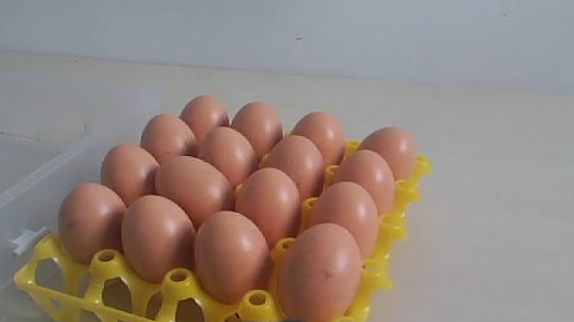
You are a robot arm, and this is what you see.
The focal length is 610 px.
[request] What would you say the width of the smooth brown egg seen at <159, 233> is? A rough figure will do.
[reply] ~4 cm
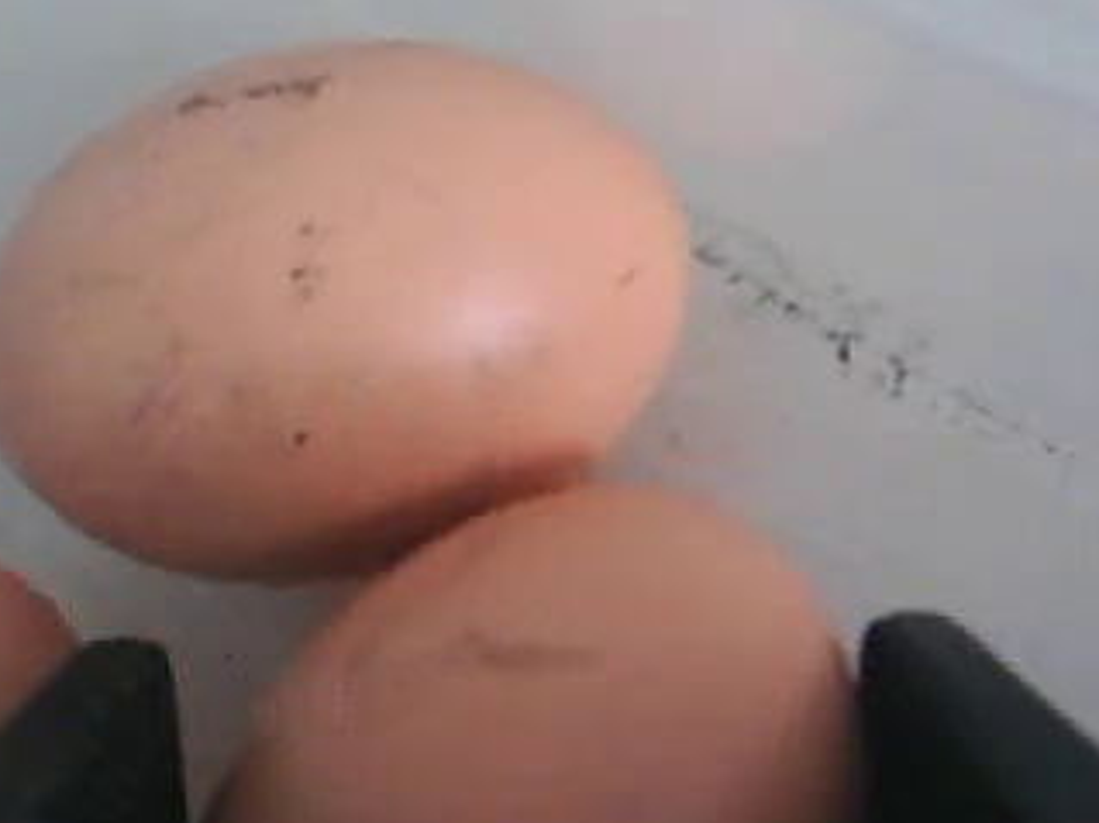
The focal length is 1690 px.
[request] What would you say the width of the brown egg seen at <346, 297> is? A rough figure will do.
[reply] ~5 cm
